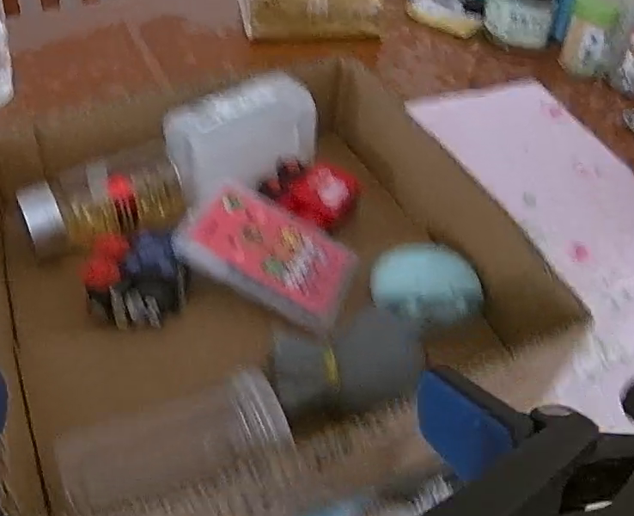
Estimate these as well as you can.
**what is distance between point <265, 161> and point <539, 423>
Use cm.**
29.2

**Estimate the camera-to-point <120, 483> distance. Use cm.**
21.6

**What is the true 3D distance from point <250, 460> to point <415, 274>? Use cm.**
14.0

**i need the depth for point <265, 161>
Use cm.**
37.3

